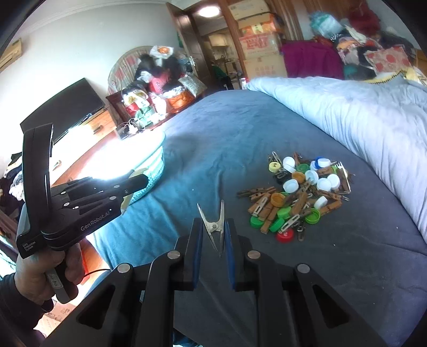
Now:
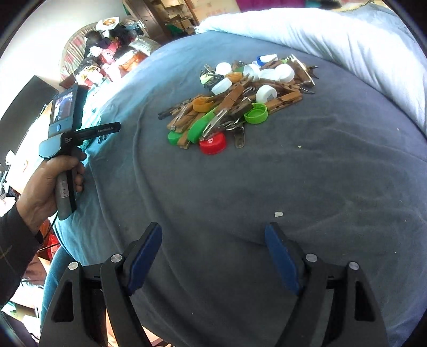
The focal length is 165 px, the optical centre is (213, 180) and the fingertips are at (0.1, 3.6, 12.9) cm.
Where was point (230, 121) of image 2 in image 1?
[299, 222]
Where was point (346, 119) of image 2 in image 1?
[364, 225]
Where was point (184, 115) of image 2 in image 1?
[264, 206]
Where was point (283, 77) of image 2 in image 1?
[333, 188]
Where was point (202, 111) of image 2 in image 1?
[277, 206]
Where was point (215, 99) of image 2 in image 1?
[287, 199]
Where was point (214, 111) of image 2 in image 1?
[289, 213]
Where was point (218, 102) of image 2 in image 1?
[289, 202]
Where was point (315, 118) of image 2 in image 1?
[346, 225]
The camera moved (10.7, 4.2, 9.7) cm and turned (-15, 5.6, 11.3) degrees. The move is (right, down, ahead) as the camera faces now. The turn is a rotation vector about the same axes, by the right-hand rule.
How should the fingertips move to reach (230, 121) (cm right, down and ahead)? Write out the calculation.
Same point in image 1: (299, 222)
Lens distortion: too large to triangulate
Depth ~ 17.8 cm
Right of the camera ~ 2.0 cm
Down from the camera ~ -6.8 cm
From the fingertips = (right, down, depth) - fingertips = (2.0, -6.8, 17.8) - (0.1, 3.6, 12.9) = (1.9, -10.4, 4.9) cm
Would the fingertips close on that exact spot? no
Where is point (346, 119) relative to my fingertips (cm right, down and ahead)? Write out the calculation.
Same point in image 1: (364, 225)
Lens distortion: too large to triangulate
Depth ~ 13.6 cm
Right of the camera ~ 15.8 cm
Down from the camera ~ -7.3 cm
From the fingertips = (right, down, depth) - fingertips = (15.8, -7.3, 13.6) - (0.1, 3.6, 12.9) = (15.7, -10.9, 0.7) cm
Would the fingertips close on that exact spot? no
